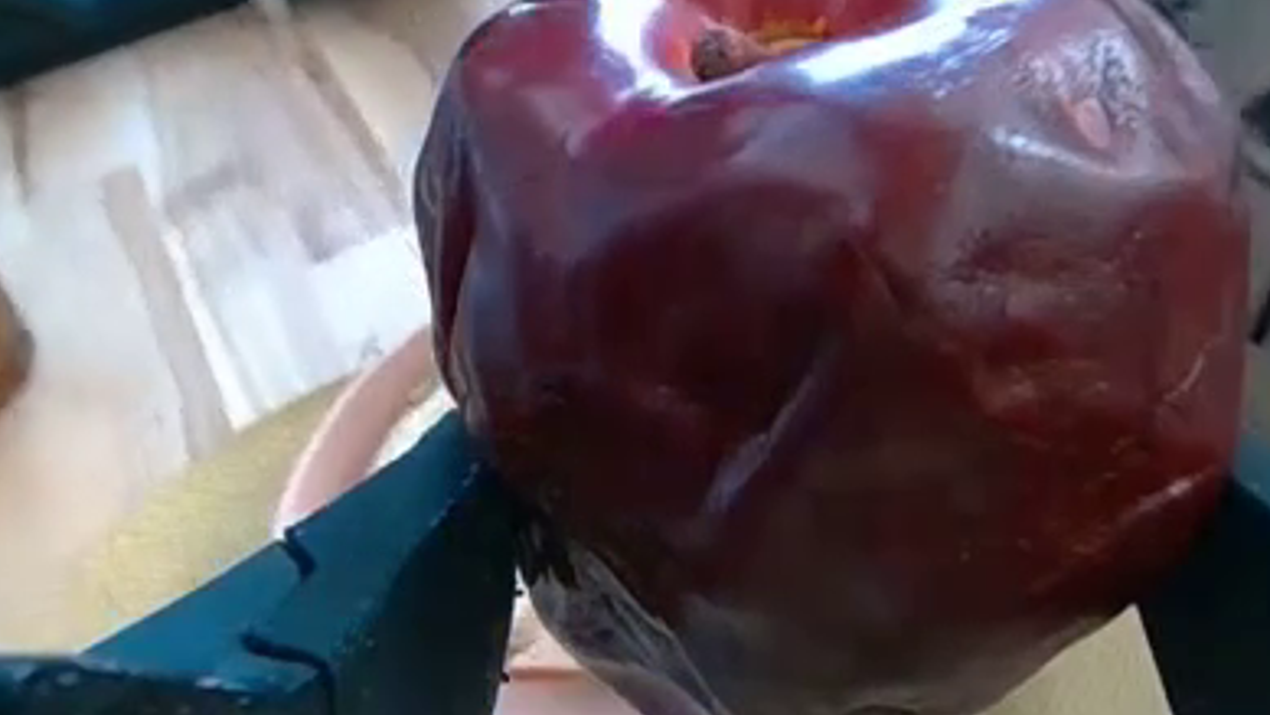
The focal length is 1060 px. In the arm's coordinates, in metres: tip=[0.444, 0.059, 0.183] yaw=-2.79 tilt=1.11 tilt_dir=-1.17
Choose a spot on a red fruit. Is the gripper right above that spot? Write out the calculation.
Red fruit: at (834, 210)
Spot straight below the gripper: (814, 449)
Error right in the picture ≈ 0.001 m
Error up in the picture ≈ -0.015 m (measured parallel to the ground, though from here the point appears above the landing spot)
Picture right, in the arm's axes = (cos(yaw), sin(yaw)) = (cos(-2.79), sin(-2.79)) = (-0.939, -0.344)
Picture up, in the arm's axes = (-sin(yaw), cos(yaw)) = (0.344, -0.939)
Move = error right × picture right + error up × picture up = 0.001 × (-0.939, -0.344) + (-0.015) × (0.344, -0.939) = (-0.006, 0.014) m
Target = tip + move = (0.444, 0.059) + (-0.006, 0.014) = (0.438, 0.073) m
Distance to move = √((-0.006)² + 0.014²) = 0.015 m
Lined up (within 0.02 m)? 0.015 < 0.02, so yes
